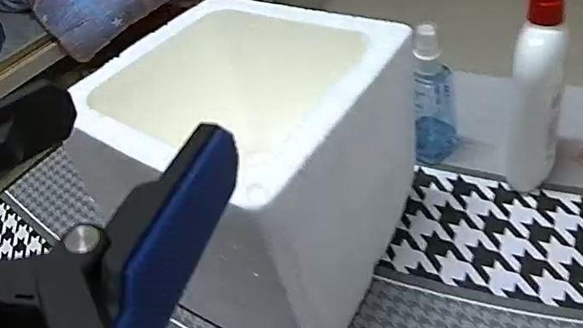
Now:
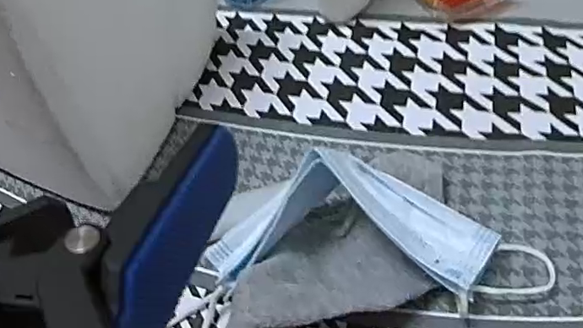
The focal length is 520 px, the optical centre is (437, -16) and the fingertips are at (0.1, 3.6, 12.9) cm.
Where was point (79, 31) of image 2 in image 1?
[322, 232]
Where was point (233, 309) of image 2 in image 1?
out of view
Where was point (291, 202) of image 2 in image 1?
out of view
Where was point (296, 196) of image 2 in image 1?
out of view
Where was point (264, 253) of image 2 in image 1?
out of view
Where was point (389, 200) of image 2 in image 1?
out of view
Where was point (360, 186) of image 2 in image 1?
out of view
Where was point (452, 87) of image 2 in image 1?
out of view
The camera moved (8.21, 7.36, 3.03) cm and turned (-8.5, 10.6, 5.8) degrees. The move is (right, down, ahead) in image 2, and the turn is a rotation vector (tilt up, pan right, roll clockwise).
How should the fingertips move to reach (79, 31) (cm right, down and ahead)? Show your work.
In image 1: (322, 232)
Lens distortion: too large to triangulate
Depth by eye ≈ 20.5 cm
Right of the camera ≈ -17.1 cm
Down from the camera ≈ 2.3 cm
Offset = (right, down, depth) - fingertips = (-17.1, 2.3, 20.5) - (0.1, 3.6, 12.9) = (-17.2, -1.3, 7.6) cm
Between the fingers? no
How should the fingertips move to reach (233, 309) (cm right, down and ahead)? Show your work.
In image 1: out of view, so can't triangulate
Depth by eye ≈ 14.9 cm
Right of the camera ≈ -7.3 cm
Down from the camera ≈ 11.7 cm
Offset = (right, down, depth) - fingertips = (-7.3, 11.7, 14.9) - (0.1, 3.6, 12.9) = (-7.4, 8.1, 2.0) cm
Between the fingers? no
